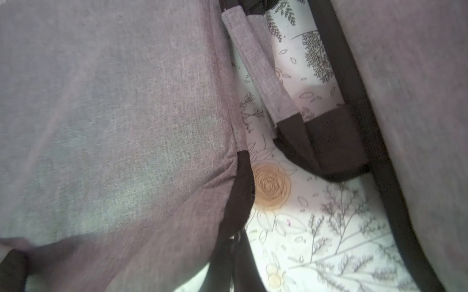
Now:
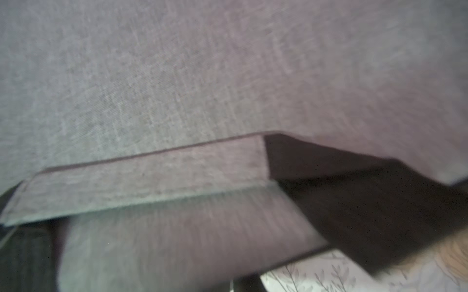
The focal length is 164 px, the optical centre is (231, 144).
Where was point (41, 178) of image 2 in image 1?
out of view
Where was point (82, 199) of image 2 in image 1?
out of view
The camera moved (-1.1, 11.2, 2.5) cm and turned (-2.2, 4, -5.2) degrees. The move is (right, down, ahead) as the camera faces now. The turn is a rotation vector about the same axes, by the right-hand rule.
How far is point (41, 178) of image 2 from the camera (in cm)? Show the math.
Match in image 1: out of view, so can't triangulate
Depth ≈ 8.8 cm
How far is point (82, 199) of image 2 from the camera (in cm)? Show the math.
Match in image 1: out of view, so can't triangulate
Depth ≈ 8.3 cm
